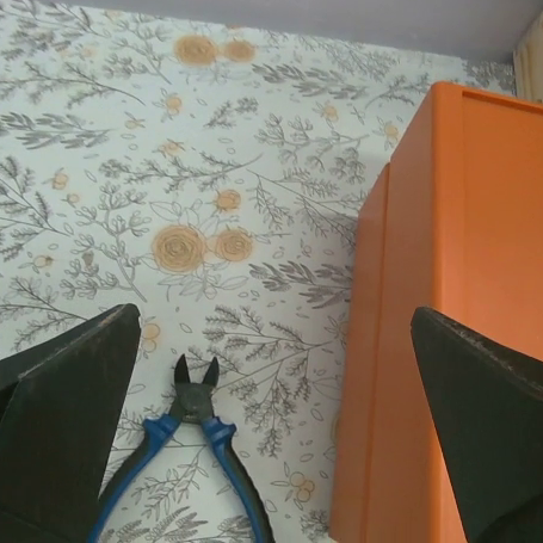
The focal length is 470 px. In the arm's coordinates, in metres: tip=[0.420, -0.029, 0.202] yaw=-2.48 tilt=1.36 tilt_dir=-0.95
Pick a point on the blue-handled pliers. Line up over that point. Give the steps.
Blue-handled pliers: pixel (191, 406)
Going straight down, the gripper lands at: (234, 413)
Gap right in the image ≈ -0.027 m
Gap up in the image ≈ 0.001 m
Image right, in the arm's axes = (cos(yaw), sin(yaw)) = (cos(-2.48), sin(-2.48)) = (-0.789, -0.614)
Image up, in the arm's axes = (-sin(yaw), cos(yaw)) = (0.614, -0.789)
Move = gap right × image right + gap up × image up = -0.027 × (-0.789, -0.614) + 0.001 × (0.614, -0.789) = (0.022, 0.016) m
New position = tip + move = (0.420, -0.029) + (0.022, 0.016) = (0.442, -0.013) m
Distance to move = √(0.022² + 0.016²) = 0.027 m
Lined up to begin with (within 0.02 m)? 0.027 ≥ 0.02, so no
